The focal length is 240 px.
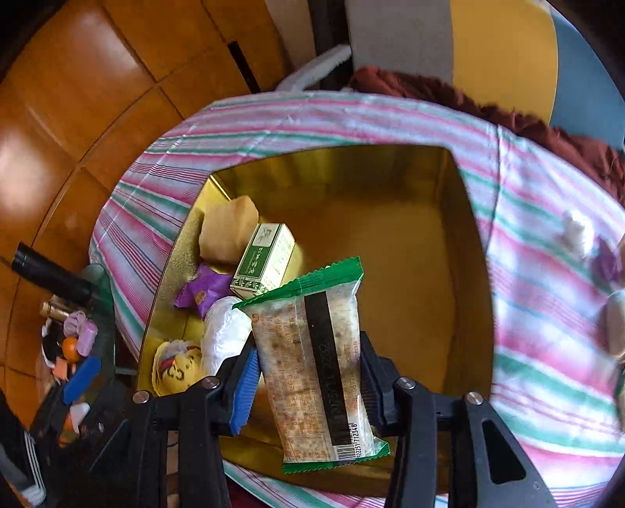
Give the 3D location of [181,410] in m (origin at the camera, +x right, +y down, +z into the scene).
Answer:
(-0.040, 0.044, 0.060)

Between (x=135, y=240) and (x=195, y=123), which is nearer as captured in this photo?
(x=135, y=240)

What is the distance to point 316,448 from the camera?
0.099 meters

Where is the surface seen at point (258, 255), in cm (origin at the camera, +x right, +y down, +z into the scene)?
(-4.3, -1.6, 20.8)

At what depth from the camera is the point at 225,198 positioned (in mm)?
290

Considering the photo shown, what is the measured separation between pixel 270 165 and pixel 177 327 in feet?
0.666

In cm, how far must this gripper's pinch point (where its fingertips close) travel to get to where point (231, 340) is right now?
7.8

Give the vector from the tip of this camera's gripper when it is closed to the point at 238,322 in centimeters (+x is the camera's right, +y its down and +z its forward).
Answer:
(-5.5, 0.2, 5.3)

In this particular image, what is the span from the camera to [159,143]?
1.781 feet

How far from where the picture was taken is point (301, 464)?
9.8 centimetres

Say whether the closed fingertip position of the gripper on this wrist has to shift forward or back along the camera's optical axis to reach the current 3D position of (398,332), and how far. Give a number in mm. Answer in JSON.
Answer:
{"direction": "forward", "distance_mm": 50}

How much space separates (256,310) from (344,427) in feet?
0.234

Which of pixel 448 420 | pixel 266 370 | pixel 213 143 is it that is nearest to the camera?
pixel 448 420

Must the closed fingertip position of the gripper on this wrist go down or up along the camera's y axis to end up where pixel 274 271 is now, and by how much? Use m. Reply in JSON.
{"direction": "up", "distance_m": 0.038}

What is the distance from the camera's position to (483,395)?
0.105 m

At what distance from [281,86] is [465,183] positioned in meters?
0.587

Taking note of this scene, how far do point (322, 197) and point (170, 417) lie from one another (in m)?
0.245

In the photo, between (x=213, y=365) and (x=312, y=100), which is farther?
(x=312, y=100)

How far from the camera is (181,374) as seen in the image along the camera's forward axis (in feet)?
0.525

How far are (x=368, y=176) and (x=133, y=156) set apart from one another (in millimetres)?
799

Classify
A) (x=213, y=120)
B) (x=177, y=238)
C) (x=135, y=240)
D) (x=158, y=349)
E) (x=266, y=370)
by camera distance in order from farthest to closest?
(x=213, y=120), (x=135, y=240), (x=177, y=238), (x=158, y=349), (x=266, y=370)

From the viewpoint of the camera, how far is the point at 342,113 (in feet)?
1.063

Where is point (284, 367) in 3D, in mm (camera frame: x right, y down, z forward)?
(-10, 42, 102)

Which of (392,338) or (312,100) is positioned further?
(312,100)

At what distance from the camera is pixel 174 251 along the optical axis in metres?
0.221

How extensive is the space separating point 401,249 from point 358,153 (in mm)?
104

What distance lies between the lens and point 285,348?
0.103 metres
